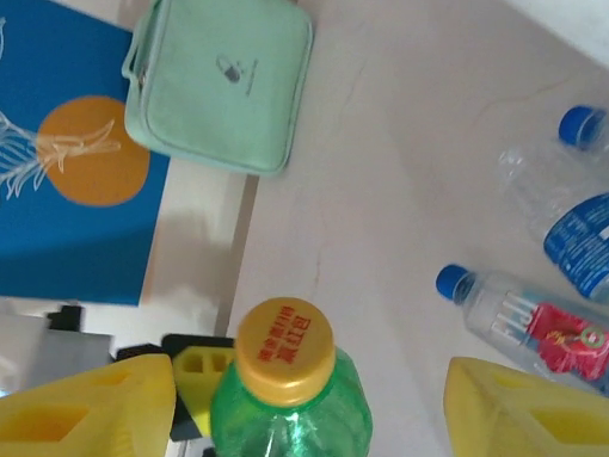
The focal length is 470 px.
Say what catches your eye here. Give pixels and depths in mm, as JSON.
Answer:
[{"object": "orange cap", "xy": [283, 351], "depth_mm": 145}]

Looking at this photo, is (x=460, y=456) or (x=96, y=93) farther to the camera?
(x=96, y=93)

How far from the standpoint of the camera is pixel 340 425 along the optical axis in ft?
0.53

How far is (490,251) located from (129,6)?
2.010ft

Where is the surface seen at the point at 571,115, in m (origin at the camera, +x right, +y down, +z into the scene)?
(0.196, -0.083, 0.338)

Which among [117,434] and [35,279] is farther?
[35,279]

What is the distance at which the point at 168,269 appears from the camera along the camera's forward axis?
769 mm

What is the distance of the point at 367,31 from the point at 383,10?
34 mm

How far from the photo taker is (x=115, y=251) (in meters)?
0.71

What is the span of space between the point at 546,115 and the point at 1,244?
0.67 meters

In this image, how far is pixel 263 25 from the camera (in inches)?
25.32

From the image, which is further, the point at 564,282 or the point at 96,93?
the point at 96,93

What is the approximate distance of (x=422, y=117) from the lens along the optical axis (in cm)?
50.5

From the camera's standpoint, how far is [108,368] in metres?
0.08

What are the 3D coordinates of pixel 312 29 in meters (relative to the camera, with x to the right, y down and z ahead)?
(0.012, -0.302, 0.697)

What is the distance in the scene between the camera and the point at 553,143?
1.125 ft

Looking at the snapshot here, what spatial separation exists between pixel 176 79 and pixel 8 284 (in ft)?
1.19

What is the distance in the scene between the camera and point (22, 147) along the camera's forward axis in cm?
62.7
